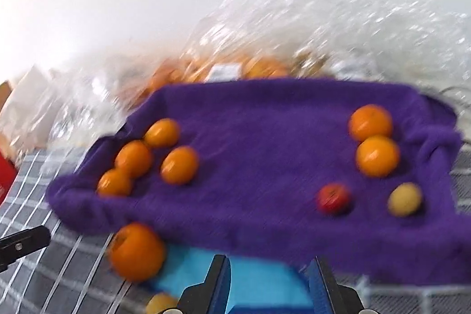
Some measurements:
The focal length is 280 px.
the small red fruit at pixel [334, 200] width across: 1 inch.
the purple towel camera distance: 11 inches.
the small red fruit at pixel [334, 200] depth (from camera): 8 inches.
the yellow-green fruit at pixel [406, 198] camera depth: 7 inches.
